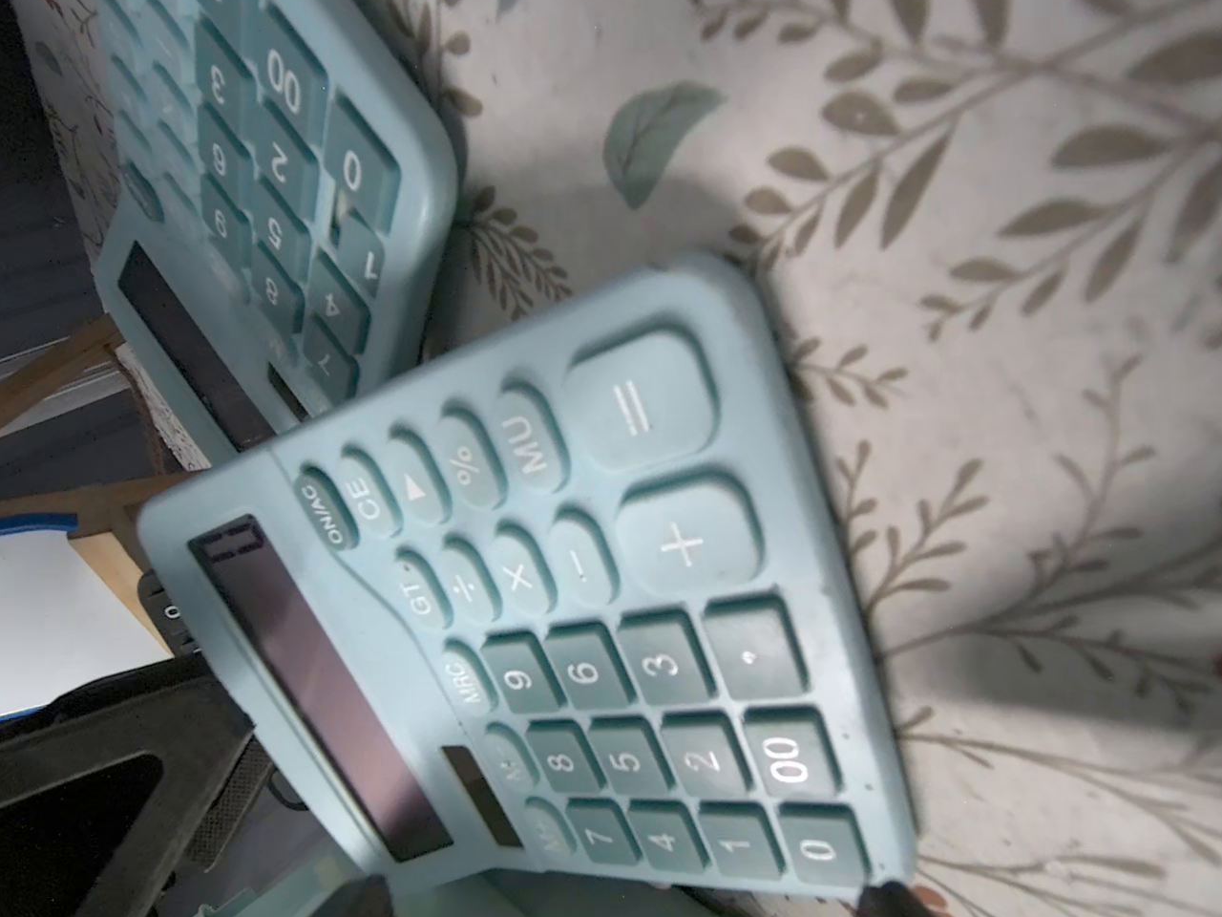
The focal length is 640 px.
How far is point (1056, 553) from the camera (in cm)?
7.8
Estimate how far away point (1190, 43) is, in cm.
5.3
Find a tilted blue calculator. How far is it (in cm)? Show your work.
Pixel: (535, 631)
Edges: (432, 363), (607, 876)
Apparent size = √((607 - 432)² + (876 - 363)²) = 542 px
Physical size ≈ 11.6 cm
Depth = focal length × physical size / apparent size = 640 × 11.6 / 542 = 13.7 cm
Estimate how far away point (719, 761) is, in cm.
11.8
